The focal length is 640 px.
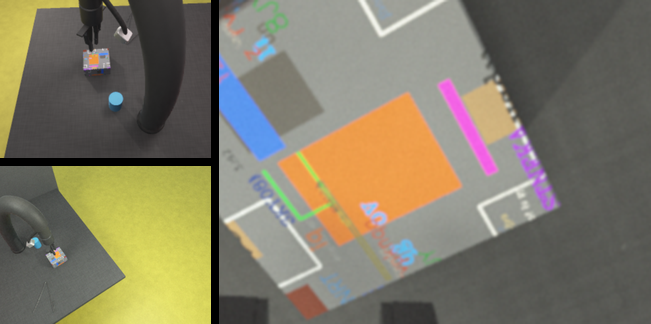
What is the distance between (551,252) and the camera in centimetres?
26.7

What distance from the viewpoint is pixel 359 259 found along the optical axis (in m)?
0.20

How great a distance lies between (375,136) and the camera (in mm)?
178

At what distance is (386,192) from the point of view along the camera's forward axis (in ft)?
0.61

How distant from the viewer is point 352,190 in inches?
7.28

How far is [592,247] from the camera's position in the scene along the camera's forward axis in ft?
0.88

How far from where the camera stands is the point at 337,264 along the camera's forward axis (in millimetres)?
198

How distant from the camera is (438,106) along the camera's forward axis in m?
0.18
